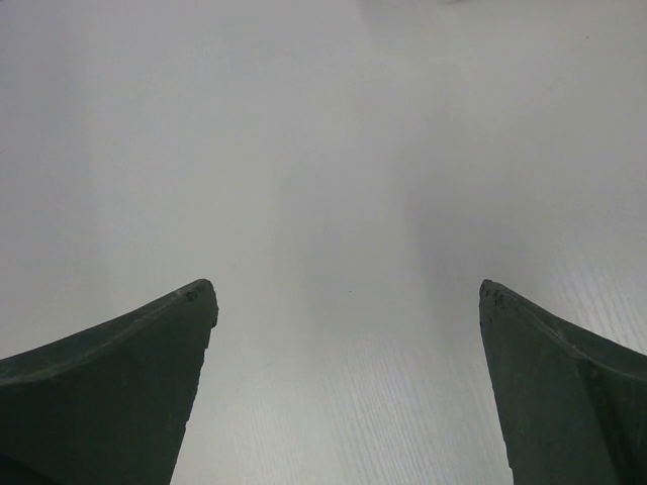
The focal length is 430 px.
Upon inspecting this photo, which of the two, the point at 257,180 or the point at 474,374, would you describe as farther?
the point at 257,180

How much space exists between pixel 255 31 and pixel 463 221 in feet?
0.726

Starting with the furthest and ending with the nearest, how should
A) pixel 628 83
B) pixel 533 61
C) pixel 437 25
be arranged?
pixel 437 25 → pixel 533 61 → pixel 628 83

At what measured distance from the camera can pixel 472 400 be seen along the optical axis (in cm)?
23.5

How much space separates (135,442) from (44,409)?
3.4 cm

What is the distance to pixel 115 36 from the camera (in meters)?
0.409

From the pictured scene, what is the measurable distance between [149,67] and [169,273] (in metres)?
0.183

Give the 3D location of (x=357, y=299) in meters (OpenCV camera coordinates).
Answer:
(0.022, 0.036, 0.272)

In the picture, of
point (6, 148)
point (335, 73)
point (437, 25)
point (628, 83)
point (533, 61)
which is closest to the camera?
point (628, 83)

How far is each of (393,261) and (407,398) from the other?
0.081m

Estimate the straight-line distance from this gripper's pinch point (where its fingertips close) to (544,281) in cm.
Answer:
13.7

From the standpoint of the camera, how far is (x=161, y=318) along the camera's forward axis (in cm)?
11.5

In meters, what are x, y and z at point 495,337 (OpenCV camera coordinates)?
(0.051, 0.028, 0.123)

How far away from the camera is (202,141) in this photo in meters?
0.345

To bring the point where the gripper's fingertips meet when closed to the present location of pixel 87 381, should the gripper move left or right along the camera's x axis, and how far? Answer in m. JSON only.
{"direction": "left", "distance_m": 0.051}

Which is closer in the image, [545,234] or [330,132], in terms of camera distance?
[545,234]

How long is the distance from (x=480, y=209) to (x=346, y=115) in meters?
0.112

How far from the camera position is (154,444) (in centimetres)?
11.1

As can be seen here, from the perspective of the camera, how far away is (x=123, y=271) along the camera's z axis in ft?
1.189

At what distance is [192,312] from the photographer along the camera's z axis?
134 millimetres

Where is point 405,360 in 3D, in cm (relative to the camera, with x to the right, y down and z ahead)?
(4.9, 7.0, 25.4)

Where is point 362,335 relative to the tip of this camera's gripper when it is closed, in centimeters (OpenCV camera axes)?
(1.8, 4.1, 11.8)

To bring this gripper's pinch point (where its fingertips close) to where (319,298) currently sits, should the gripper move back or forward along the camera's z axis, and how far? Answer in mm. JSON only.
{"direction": "forward", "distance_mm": 134}

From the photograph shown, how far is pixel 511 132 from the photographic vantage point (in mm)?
245

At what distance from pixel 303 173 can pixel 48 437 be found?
24.2cm

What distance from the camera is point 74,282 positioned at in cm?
38.5
